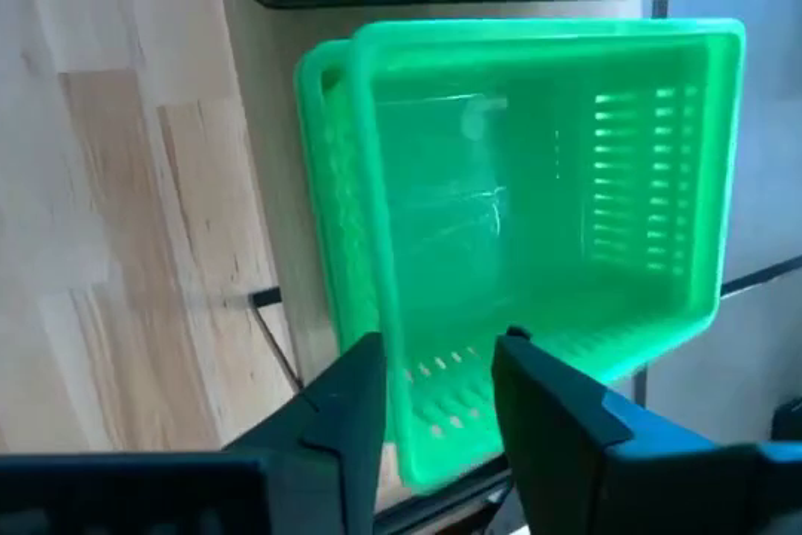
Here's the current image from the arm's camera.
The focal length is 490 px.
[request] Check whether the green baskets at (522, 223) sits less than 9 inches away from the jaw tips. Answer "missing" if you can't see it.
[reply] yes
